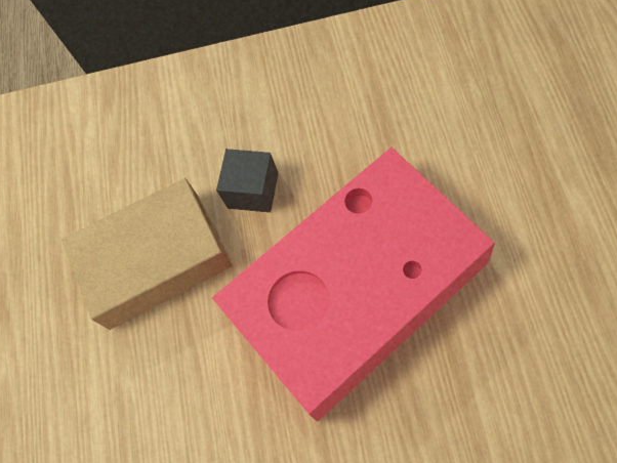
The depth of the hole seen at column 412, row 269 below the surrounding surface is 1.0 centimeters.
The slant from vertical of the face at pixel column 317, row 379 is 90°.
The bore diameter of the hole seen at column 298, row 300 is 4.0 centimeters.
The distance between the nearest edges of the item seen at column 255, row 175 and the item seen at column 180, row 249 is 1.6 centimeters.
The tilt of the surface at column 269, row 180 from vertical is 2°.
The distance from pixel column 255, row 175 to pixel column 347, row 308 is 12.1 centimeters.
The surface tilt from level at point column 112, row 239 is 0°.
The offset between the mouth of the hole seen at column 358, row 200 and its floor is 1.2 centimeters.
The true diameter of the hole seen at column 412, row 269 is 1.2 centimeters.
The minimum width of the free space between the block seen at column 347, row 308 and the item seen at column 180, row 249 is 2.5 centimeters.
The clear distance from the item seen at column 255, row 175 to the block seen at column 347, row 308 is 3.9 centimeters.
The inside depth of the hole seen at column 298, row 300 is 0.6 centimeters.
